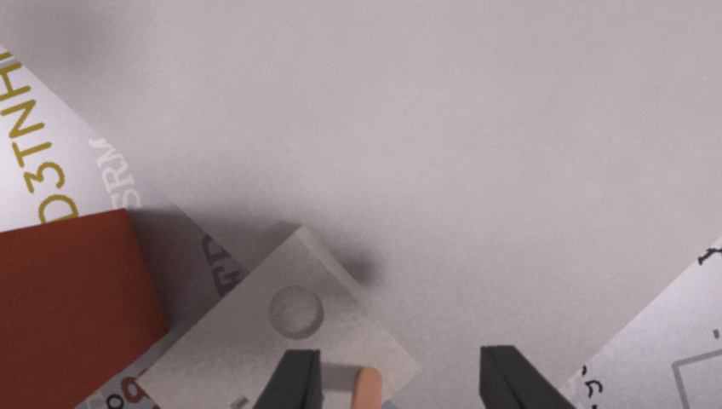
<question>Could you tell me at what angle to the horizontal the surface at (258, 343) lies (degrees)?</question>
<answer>0°</answer>
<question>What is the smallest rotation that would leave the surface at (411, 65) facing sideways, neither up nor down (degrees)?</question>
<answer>90°</answer>
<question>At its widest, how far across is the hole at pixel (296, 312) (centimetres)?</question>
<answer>2.1 cm</answer>
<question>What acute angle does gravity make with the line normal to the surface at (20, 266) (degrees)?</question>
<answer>90°</answer>
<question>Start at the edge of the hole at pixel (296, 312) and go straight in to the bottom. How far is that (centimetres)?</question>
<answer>0.6 cm</answer>
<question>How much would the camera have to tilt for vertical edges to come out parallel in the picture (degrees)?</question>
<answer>83°</answer>
